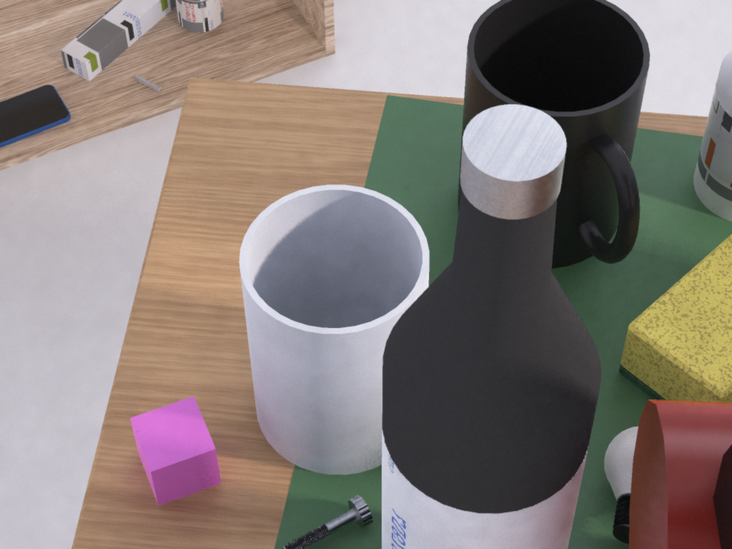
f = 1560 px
Prompt: How far away from the viewer does the block at (176, 450) sit?
1: 70 cm
2: 24 cm
3: 41 cm
Response: 1

Prompt: What's the depth to the mug at (327, 284)?
1: 74 cm
2: 47 cm
Response: 1

Prompt: the camera and the bottle at (491, 363) less than 100 cm apart?
1: Yes
2: No
Response: 1

Prompt: Give the depth of the bolt at (336, 524) relative to the camera.
1: 34 cm
2: 70 cm
Response: 2

Prompt: Is the spot at (586, 112) more in the foreground than the spot at (517, 525)?
1: Yes
2: No
Response: 2

Prompt: Does the spot at (454, 88) appear closer to the camera than the spot at (65, 480) in this picture?
1: No
2: Yes
Response: 1

Prompt: the depth at the spot at (699, 108)?
1: 209 cm
2: 383 cm
3: 114 cm
4: 62 cm
Response: 1

